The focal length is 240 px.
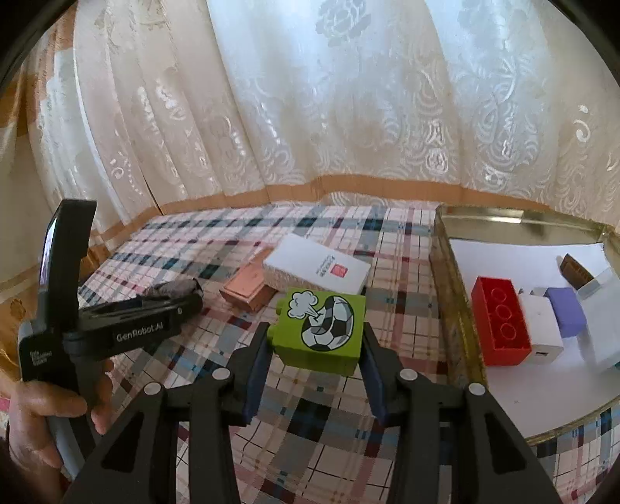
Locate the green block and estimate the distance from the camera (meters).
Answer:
[321, 324], 0.102 meters

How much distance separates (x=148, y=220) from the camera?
0.487 metres

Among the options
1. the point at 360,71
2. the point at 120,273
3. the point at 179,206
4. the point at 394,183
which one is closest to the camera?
the point at 360,71

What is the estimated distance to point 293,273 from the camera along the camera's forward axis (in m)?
0.176

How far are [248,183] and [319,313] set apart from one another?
0.307 m

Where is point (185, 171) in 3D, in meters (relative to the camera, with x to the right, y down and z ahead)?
(-0.235, -0.177, 0.371)

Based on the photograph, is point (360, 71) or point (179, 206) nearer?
point (360, 71)

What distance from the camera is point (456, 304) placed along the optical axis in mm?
121

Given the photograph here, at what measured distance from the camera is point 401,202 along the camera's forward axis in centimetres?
29.5

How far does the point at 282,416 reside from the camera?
5.00 inches

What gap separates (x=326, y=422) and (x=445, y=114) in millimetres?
303

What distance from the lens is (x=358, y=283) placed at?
172mm

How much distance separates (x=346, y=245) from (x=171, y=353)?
204 millimetres

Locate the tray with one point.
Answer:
(457, 310)

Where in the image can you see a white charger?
[542,330]

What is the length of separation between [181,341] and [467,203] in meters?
0.365

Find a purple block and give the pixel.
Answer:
(567, 312)

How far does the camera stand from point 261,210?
361mm

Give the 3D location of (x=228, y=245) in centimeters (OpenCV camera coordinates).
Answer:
(-10.9, -2.8, 29.5)

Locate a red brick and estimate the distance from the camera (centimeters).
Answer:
(499, 326), 11.2 centimeters

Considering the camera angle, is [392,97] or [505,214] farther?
[392,97]

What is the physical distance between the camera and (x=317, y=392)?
137 millimetres
